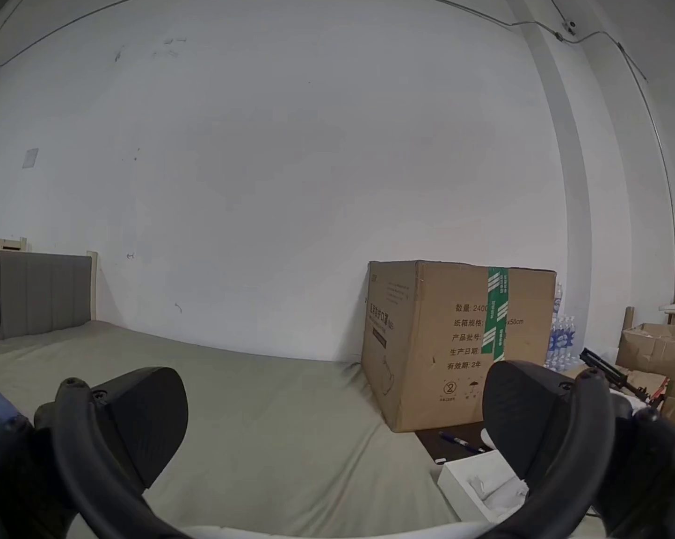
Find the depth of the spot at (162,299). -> 45.8 in
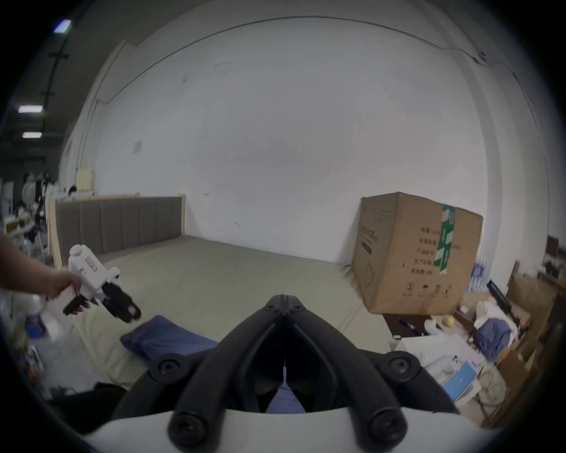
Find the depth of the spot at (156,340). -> 11.2 in
